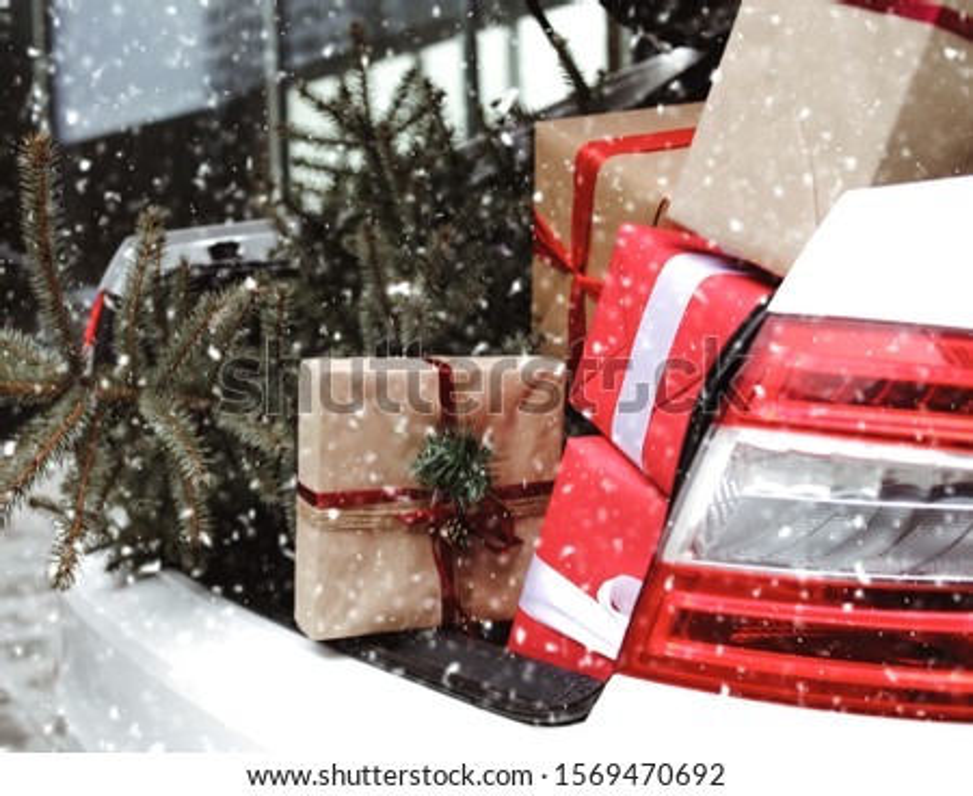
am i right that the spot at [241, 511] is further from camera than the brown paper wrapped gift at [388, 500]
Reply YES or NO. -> YES
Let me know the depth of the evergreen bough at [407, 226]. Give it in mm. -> around 2012 millimetres
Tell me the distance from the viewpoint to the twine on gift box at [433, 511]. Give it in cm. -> around 166.6 centimetres
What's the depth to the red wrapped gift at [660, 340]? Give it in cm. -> around 159.6 centimetres
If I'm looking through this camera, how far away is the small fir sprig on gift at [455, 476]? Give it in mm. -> around 1624 millimetres
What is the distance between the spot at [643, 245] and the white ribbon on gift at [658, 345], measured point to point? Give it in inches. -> around 4.0 inches
